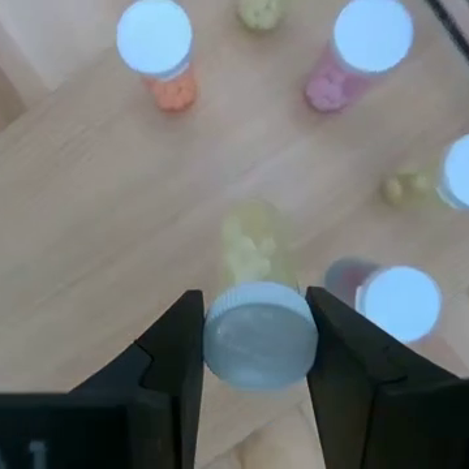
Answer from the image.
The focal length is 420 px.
the yellowish bottle at (258, 331) depth ... 0.087 m
